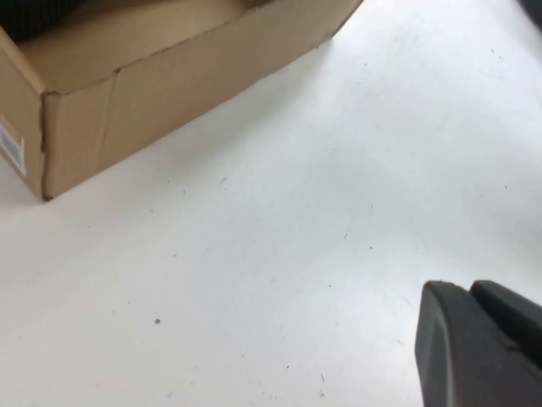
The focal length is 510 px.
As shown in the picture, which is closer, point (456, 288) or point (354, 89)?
point (456, 288)

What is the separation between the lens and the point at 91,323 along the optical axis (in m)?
0.319

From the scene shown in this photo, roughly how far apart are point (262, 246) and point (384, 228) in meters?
0.113

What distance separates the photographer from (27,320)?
30.7 cm

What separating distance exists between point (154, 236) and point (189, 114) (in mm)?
92

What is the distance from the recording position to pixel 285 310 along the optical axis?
1.210ft

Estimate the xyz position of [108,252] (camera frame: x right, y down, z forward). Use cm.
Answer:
(-10.5, 2.4, 33.9)

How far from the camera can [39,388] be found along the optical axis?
29.6 centimetres

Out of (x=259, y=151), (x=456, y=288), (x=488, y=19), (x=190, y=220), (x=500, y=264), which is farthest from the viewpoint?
(x=488, y=19)

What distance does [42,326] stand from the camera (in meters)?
0.309

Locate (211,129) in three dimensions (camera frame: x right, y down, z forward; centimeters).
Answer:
(-4.5, -6.7, 40.4)

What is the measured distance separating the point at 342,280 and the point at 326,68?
0.661ft

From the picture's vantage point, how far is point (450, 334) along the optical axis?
0.087 metres

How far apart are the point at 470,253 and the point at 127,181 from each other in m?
0.297

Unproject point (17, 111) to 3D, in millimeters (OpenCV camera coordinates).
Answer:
(-123, -51, 255)

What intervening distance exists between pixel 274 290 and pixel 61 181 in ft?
0.529

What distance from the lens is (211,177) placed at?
38.8cm

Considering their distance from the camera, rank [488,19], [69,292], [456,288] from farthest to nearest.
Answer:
1. [488,19]
2. [69,292]
3. [456,288]

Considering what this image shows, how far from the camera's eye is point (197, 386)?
1.076ft

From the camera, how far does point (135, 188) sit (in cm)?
36.2

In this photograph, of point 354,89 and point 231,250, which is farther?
point 354,89

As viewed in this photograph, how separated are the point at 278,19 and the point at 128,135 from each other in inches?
4.72

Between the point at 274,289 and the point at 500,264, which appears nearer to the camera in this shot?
the point at 274,289
